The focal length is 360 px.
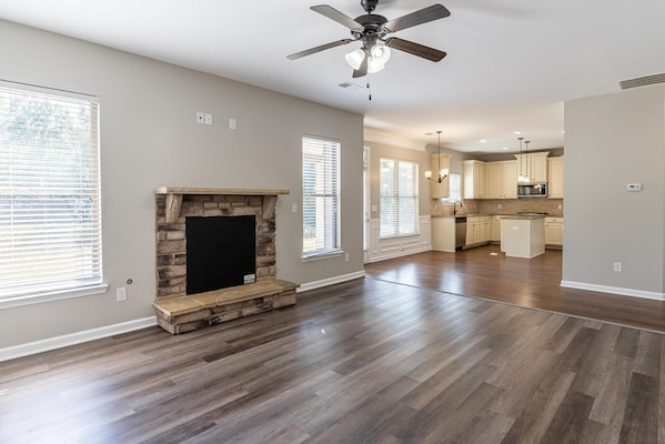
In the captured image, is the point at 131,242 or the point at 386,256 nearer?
the point at 131,242

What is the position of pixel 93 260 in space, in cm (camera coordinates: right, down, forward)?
(-229, 37, 346)

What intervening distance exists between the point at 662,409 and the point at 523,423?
3.14 ft

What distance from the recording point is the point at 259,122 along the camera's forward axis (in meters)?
4.73

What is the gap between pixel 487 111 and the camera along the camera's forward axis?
5.93 meters

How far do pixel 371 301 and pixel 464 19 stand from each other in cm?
329

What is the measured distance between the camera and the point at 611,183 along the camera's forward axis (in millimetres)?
5043

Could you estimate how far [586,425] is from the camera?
2.13m

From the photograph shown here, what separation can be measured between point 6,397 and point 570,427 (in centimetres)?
358

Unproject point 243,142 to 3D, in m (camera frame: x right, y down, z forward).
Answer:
(-1.12, -1.00, 4.58)

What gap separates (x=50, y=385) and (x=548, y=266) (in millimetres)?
7841

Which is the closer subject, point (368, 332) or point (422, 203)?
point (368, 332)

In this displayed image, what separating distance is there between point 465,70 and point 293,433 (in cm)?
391

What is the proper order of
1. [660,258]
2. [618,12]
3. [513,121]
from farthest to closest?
1. [513,121]
2. [660,258]
3. [618,12]

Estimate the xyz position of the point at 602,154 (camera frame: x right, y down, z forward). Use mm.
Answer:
(3759, -935, 5094)

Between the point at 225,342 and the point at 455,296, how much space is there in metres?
3.10

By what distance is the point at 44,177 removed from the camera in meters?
3.16

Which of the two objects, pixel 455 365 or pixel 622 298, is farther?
pixel 622 298

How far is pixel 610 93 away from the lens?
4958 millimetres

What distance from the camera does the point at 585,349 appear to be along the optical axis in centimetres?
321

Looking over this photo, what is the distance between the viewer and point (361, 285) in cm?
566

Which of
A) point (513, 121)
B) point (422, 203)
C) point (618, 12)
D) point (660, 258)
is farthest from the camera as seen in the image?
point (422, 203)

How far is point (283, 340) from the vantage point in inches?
135
